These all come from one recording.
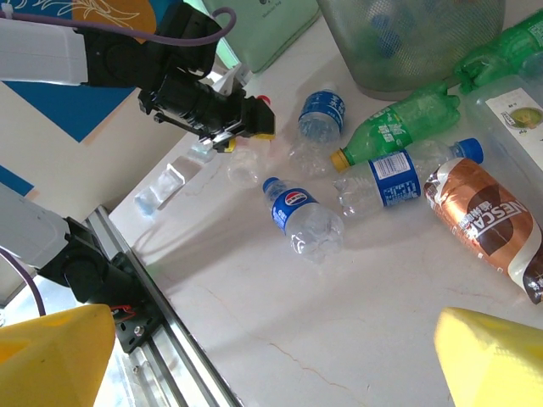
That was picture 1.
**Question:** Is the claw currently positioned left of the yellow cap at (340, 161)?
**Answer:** Yes.

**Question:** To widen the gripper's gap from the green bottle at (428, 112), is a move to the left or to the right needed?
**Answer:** left

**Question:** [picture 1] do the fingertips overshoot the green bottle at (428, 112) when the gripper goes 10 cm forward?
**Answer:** No.

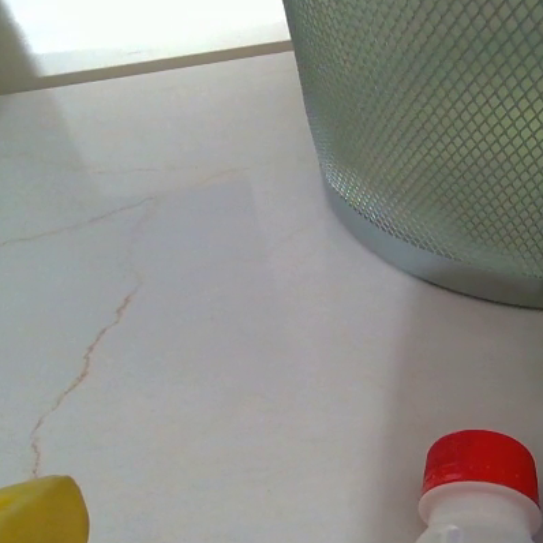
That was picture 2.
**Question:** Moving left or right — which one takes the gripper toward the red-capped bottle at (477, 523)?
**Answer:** right

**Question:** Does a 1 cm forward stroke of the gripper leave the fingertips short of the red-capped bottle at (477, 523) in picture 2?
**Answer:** Yes.

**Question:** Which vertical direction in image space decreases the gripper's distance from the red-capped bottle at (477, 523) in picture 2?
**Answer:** down

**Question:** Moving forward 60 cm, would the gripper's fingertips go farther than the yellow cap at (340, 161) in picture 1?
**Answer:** Yes.

